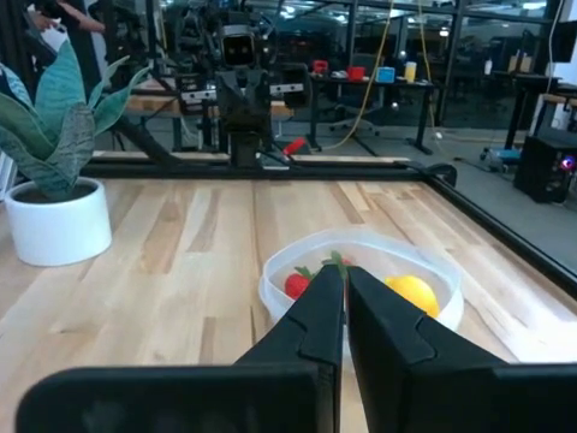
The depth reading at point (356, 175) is 77.6 cm.
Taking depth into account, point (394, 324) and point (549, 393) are 3.6 cm apart.
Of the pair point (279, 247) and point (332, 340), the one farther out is point (279, 247).
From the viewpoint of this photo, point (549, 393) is 3.4 cm away.
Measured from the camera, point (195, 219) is 57.5 cm away.
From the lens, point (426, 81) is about 379.1 cm away.
